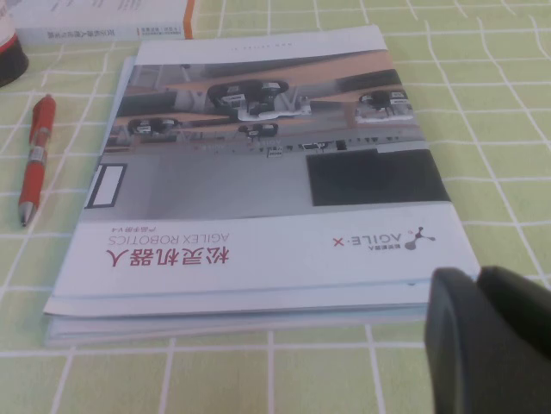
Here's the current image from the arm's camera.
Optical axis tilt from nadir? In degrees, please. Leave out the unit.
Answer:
48
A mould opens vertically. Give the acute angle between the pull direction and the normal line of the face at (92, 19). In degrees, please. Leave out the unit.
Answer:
4
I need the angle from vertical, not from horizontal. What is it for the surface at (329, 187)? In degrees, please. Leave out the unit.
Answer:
89
